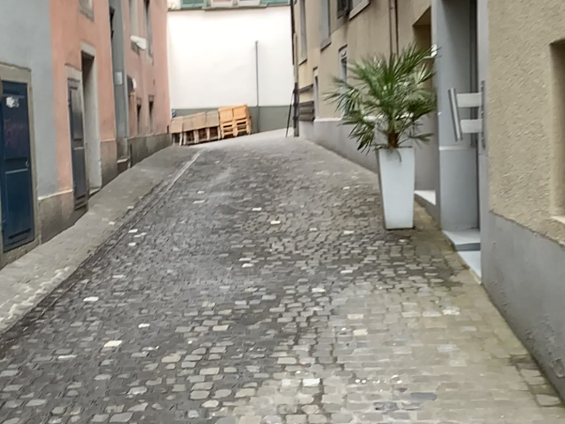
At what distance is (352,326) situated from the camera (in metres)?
5.01

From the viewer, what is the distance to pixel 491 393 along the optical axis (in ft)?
12.9

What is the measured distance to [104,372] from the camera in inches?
175

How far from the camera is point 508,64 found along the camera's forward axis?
15.0ft

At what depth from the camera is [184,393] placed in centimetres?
408

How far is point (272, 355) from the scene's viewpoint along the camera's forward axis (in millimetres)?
4549

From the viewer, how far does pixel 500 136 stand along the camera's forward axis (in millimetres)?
4818
